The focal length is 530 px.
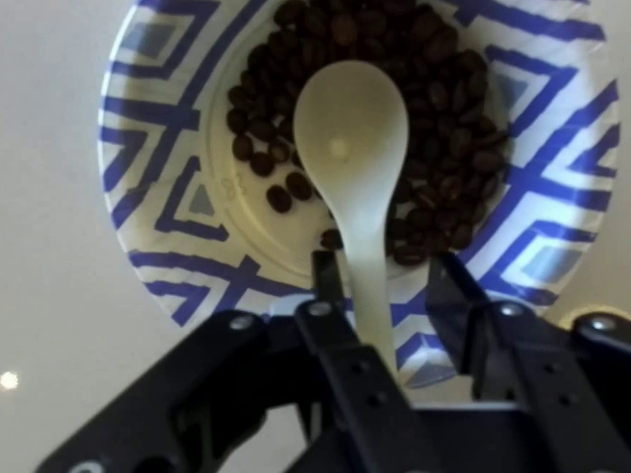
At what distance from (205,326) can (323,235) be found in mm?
86

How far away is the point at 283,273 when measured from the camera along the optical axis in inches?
7.59

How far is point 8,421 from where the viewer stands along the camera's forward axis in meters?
0.221

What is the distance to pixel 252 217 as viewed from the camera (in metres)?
0.194

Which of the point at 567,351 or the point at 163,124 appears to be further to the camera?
the point at 163,124

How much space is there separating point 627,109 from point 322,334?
0.453 feet

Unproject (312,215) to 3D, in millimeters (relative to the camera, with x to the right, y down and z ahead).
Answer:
(-1, -8, 196)

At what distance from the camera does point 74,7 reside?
0.185 metres

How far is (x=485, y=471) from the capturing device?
83 millimetres

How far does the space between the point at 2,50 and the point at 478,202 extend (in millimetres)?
181

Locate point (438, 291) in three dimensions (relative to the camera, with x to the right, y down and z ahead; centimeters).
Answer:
(3.7, 1.6, 16.1)

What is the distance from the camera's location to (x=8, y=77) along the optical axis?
19.2cm

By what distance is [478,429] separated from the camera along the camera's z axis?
92 millimetres

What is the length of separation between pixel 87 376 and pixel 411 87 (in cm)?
17.0

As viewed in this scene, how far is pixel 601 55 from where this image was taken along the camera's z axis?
0.154 meters

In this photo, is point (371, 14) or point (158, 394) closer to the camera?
point (158, 394)

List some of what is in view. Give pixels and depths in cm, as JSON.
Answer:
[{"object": "smooth plastic spoon", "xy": [351, 127], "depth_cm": 18.2}, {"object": "paper plate", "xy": [147, 192], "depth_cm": 16.8}]

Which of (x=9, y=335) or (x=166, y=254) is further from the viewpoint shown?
(x=9, y=335)
